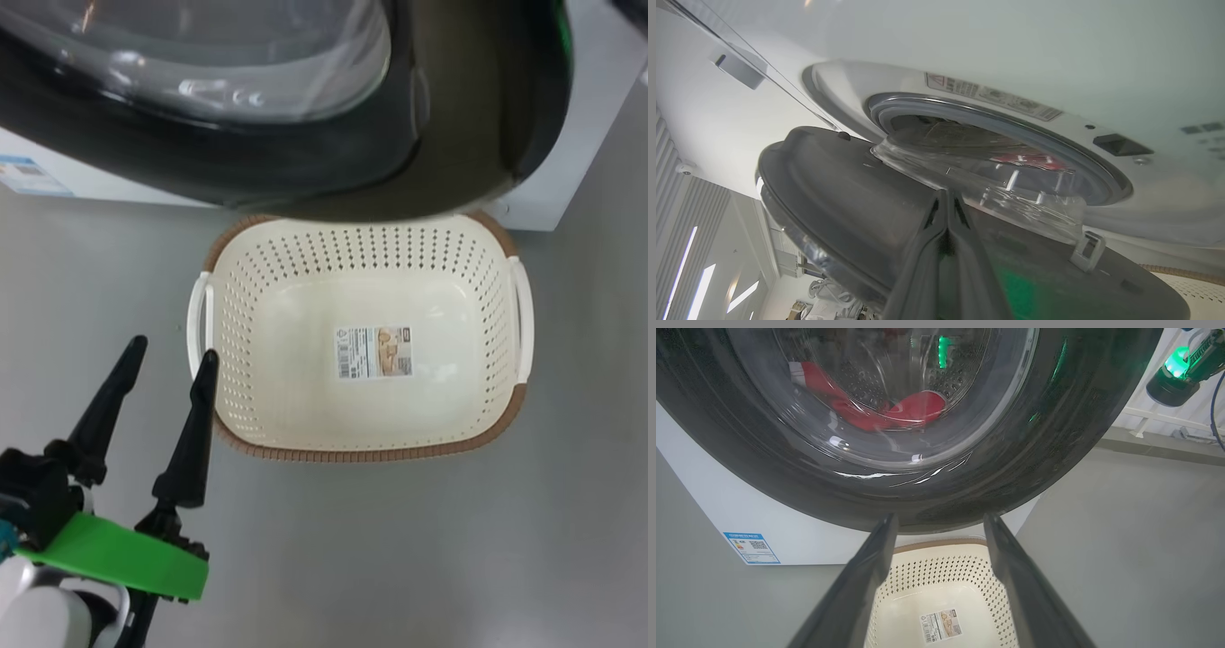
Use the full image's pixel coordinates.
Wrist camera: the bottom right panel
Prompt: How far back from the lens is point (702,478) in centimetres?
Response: 29.0 cm

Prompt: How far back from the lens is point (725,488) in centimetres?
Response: 30.6 cm

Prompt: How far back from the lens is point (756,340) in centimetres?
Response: 21.8 cm

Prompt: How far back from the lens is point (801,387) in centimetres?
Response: 27.7 cm

